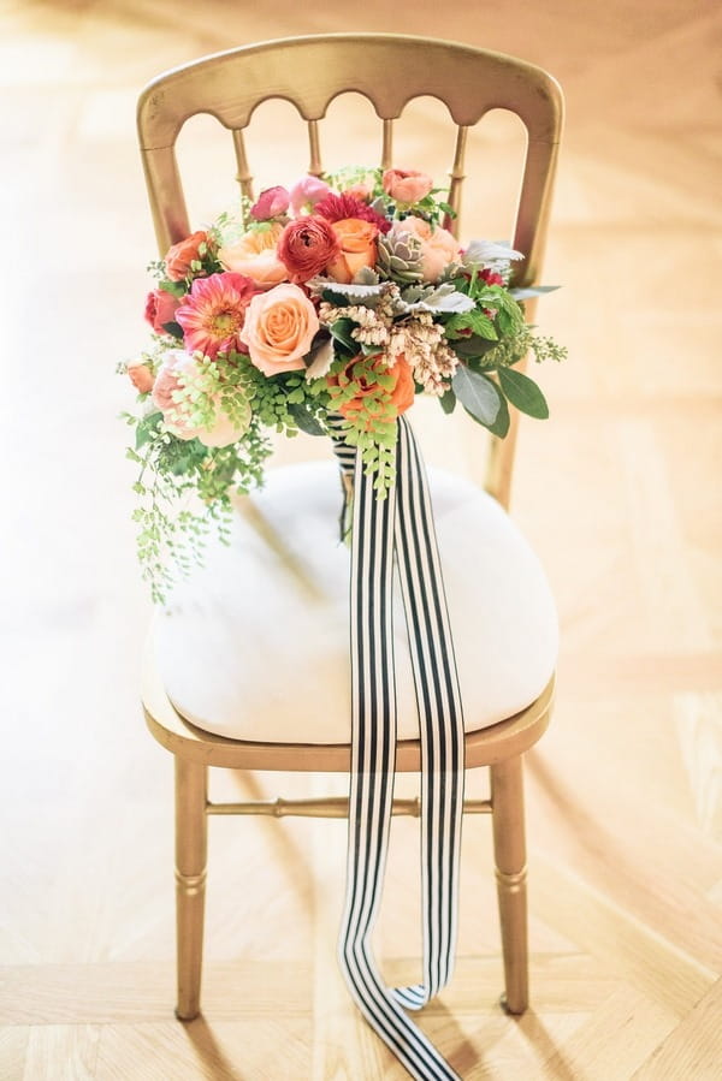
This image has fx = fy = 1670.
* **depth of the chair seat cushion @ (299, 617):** 62.0 in
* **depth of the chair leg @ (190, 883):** 65.0 in
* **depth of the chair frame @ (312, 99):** 63.7 in
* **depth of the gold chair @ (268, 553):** 64.5 in
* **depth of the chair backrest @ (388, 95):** 63.5 in
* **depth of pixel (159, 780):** 79.1 in
